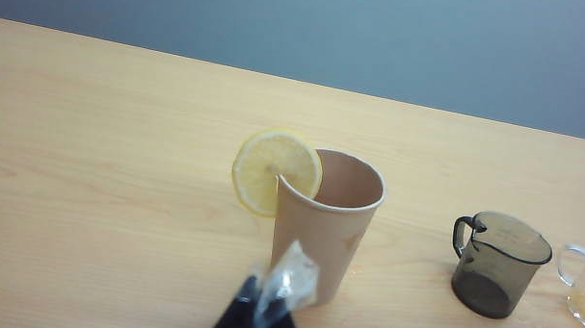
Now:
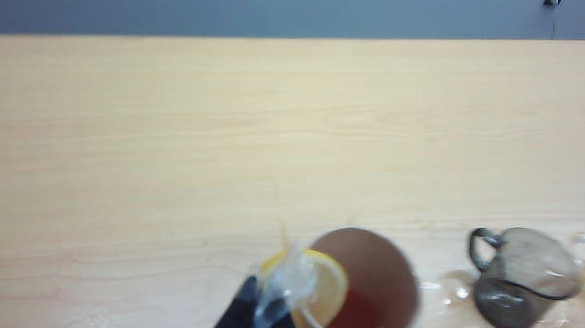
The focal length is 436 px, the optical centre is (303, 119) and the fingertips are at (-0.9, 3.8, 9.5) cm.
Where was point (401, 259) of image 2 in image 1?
[373, 171]
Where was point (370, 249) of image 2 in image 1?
[352, 171]
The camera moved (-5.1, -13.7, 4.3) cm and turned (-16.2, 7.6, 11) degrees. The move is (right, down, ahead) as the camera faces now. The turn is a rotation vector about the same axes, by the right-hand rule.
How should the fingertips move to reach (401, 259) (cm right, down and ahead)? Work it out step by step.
Same point in image 1: (373, 171)
Lens distortion: small
Without the rotation = (373, 171) rotated by (16.2, -7.6, -11) degrees = (312, 39)
Parallax in y = 39 − 259 = -220 px
Pixels from centre = 39 − 119 = -80 px
Depth = (focal length × move down − pixels from centre × move ahead) / parallax = (436 × (-13.7) − (-80) × 4.3) / (-220) = (-5973.2 − (-344)) / (-220) = -5629.2 / (-220) = 25.6 cm
Right of the camera = (x − centre x) × depth / focal length = (401 − 303) × 25.6 / 436 = 5.8 cm
Down from the camera = (y − centre y) × depth / focal length = (259 − 119) × 25.6 / 436 = 8.2 cm
Offset = (right, down, depth) − fingertips = (5.8, 8.2, 25.6) − (-0.9, 3.8, 9.5) = (6.7, 4.4, 16.1) cm
Would the fingertips close on that exact spot? no
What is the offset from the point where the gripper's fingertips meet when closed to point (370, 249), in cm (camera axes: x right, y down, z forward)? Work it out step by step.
Same point in image 1: (352, 171)
Lens distortion: small
Without the rotation = (352, 171) rotated by (16.2, -7.6, -11) degrees = (291, 43)
Parallax in y = 43 − 249 = -206 px
Pixels from centre = 43 − 119 = -76 px
Depth = (focal length × move down − pixels from centre × move ahead) / parallax = (436 × (-13.7) − (-76) × 4.3) / (-206) = (-5973.2 − (-326.8)) / (-206) = -5646.4 / (-206) = 27.4 cm
Right of the camera = (x − centre x) × depth / focal length = (370 − 303) × 27.4 / 436 = 4.2 cm
Down from the camera = (y − centre y) × depth / focal length = (249 − 119) × 27.4 / 436 = 8.2 cm
Offset = (right, down, depth) − fingertips = (4.2, 8.2, 27.4) − (-0.9, 3.8, 9.5) = (5.1, 4.4, 17.9) cm
Would the fingertips close on that exact spot? no
